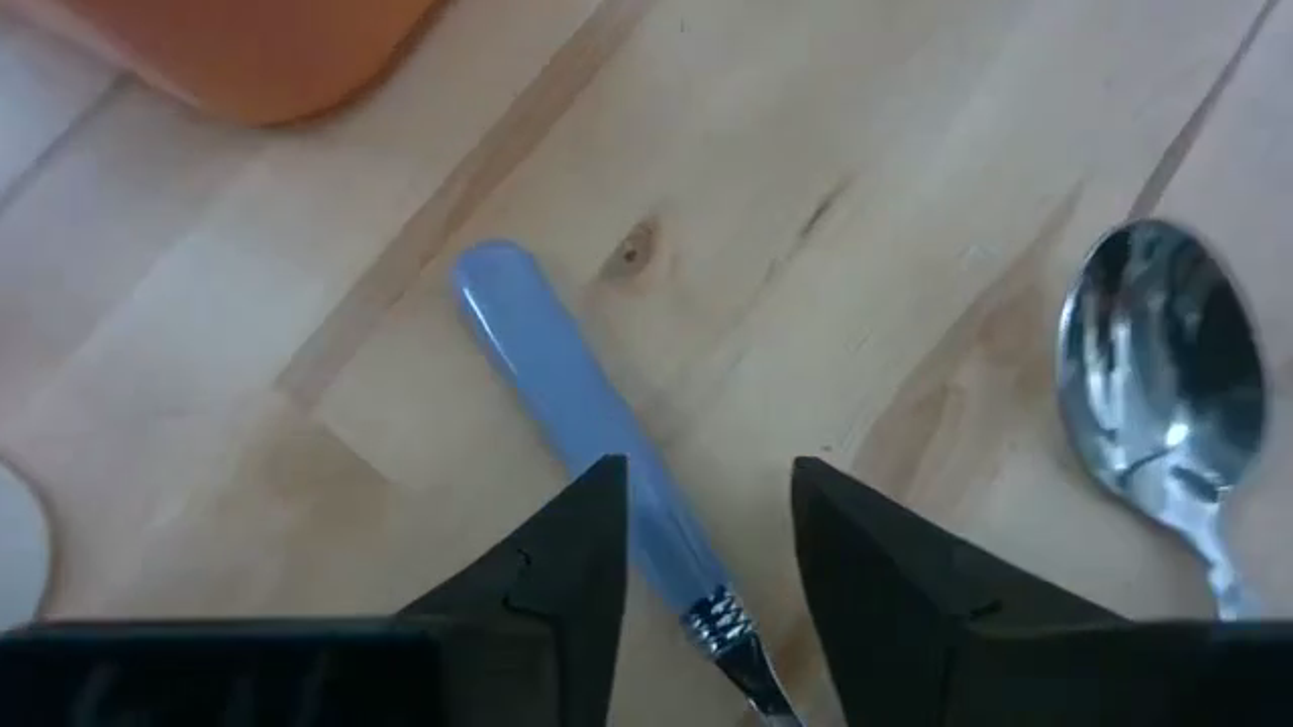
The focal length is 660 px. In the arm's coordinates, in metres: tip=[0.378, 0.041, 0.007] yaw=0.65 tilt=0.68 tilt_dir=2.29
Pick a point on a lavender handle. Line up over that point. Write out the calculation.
Lavender handle: at (647, 515)
Where the gripper would land: (711, 496)
Gap right in the picture ≈ -0.012 m
Gap up in the picture ≈ -0.004 m
Picture right, in the arm's axes = (cos(yaw), sin(yaw)) = (cos(0.65), sin(0.65)) = (0.796, 0.605)
Picture up, in the arm's axes = (-sin(yaw), cos(yaw)) = (-0.605, 0.796)
Move = gap right × picture right + gap up × picture up = -0.012 × (0.796, 0.605) + (-0.004) × (-0.605, 0.796) = (-0.007, -0.010) m
Goal = tip + move = (0.378, 0.041) + (-0.007, -0.010) = (0.371, 0.031) m
Length of the move = √((-0.007)² + (-0.010)²) = 0.012 m
Lined up already (within 0.02 m)? 0.012 < 0.02, so yes
